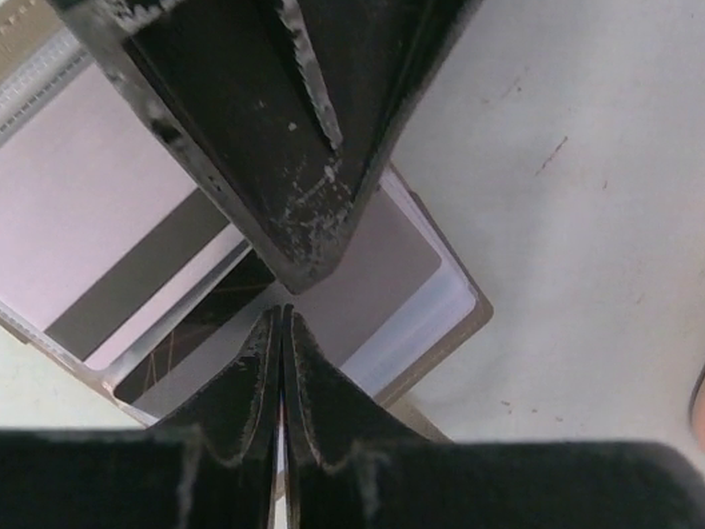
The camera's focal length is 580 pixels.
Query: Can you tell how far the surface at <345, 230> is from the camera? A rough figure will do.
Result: 5 inches.
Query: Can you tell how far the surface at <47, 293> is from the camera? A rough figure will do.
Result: 5 inches.
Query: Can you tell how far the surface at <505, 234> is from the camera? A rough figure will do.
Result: 8 inches.
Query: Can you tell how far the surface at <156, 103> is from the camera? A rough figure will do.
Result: 3 inches.
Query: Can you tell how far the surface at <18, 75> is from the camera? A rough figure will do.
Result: 4 inches.
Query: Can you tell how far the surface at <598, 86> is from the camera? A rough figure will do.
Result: 7 inches.
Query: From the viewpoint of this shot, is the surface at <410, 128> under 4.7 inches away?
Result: No.
